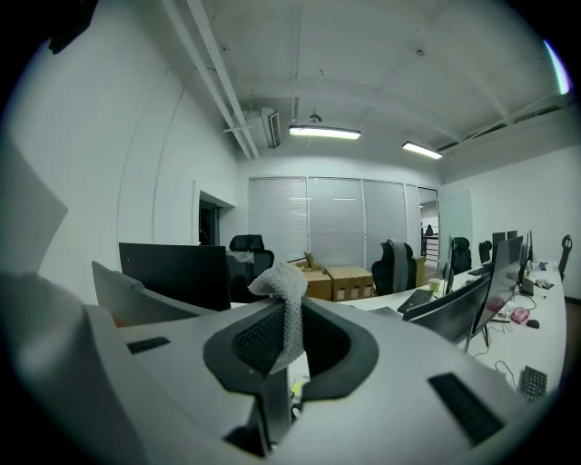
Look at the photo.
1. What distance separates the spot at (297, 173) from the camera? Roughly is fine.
roughly 2.7 metres
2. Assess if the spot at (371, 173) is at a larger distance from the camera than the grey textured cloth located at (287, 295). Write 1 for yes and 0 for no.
1
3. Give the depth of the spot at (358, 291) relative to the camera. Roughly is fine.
roughly 2.0 metres
